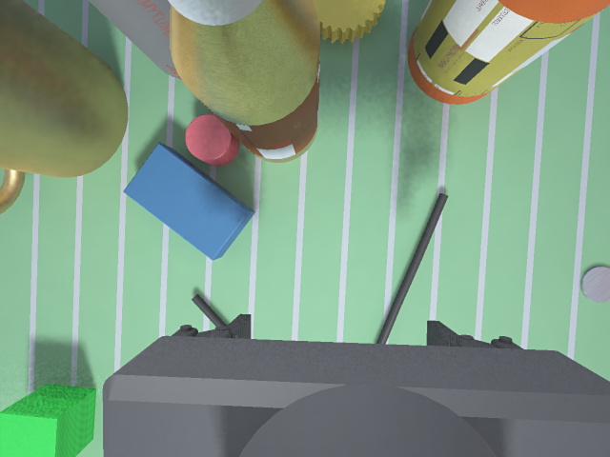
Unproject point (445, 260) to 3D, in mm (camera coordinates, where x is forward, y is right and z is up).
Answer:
(227, 94, -21)

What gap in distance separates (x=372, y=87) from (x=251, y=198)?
109mm

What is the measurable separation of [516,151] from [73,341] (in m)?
0.327

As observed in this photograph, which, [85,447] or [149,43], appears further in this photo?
[85,447]

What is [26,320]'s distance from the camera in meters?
0.238

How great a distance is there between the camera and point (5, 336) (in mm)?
239

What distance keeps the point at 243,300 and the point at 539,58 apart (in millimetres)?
252

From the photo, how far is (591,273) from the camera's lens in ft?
0.727

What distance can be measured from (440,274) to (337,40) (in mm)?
170

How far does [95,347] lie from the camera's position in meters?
0.237

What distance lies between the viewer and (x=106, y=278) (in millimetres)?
235

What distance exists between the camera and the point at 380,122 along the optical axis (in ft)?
0.740

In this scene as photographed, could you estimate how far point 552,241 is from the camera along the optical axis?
8.82 inches

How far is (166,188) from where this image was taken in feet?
0.685

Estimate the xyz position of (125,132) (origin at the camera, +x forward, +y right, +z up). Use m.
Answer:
(0.232, -0.123, 0.065)

